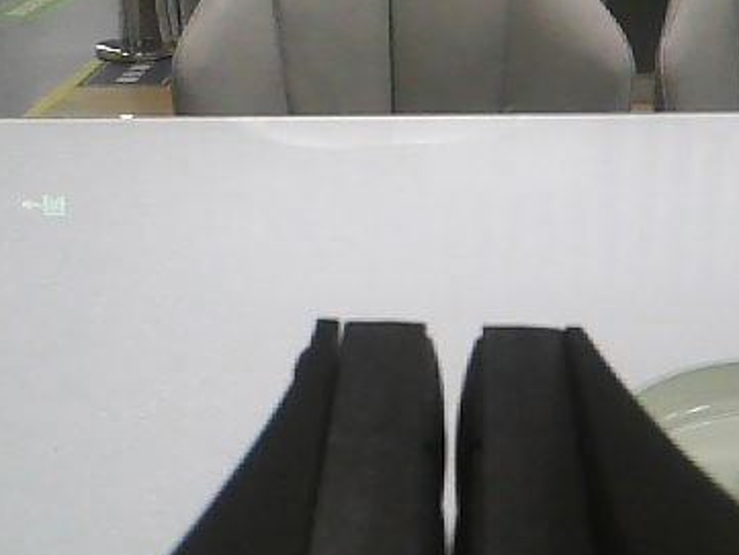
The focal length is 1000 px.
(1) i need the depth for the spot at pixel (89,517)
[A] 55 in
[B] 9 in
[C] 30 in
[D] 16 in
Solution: [D] 16 in
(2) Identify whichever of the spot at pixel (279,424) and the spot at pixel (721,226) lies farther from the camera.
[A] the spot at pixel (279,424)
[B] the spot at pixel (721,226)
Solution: [B] the spot at pixel (721,226)
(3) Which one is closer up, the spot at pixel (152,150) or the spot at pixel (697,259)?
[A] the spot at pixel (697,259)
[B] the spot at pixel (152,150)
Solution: [A] the spot at pixel (697,259)
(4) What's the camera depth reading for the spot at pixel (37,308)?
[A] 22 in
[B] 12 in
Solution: [A] 22 in
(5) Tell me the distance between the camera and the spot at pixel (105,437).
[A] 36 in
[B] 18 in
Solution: [B] 18 in
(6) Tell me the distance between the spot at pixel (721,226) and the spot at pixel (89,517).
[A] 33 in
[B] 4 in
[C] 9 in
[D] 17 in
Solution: [D] 17 in
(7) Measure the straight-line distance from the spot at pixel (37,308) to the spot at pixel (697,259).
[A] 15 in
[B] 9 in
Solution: [A] 15 in
